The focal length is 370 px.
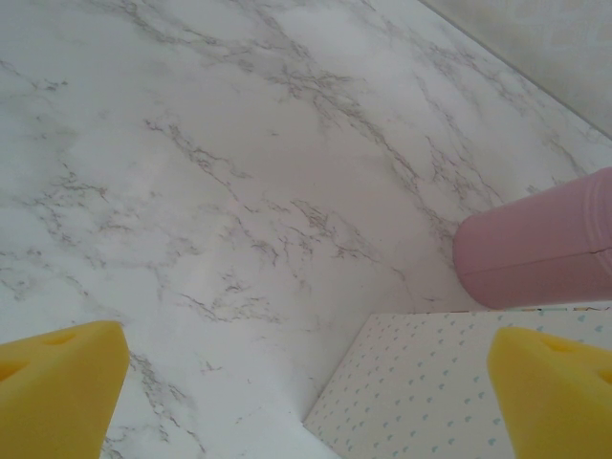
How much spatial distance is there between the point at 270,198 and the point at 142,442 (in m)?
0.206

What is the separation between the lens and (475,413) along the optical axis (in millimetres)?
177

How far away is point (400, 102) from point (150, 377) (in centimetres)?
36.1

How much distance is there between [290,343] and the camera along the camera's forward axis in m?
0.306

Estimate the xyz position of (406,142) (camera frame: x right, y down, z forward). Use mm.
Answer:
(112, -94, 405)

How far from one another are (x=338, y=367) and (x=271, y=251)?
0.114 m

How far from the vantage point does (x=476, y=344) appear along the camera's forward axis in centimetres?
20.8

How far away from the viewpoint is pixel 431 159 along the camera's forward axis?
0.411 m

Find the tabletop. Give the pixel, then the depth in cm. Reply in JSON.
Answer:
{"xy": [239, 143], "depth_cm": 33.3}

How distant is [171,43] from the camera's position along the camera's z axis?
1.090ft

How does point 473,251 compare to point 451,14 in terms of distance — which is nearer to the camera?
point 473,251

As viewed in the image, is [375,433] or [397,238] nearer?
[375,433]

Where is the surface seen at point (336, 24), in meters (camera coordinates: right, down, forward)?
(0.035, -0.226, 0.409)

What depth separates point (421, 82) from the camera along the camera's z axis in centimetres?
43.5

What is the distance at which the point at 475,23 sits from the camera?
1.628 ft

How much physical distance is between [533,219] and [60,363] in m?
0.342

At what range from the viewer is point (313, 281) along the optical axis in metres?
0.327

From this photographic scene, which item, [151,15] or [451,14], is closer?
[151,15]
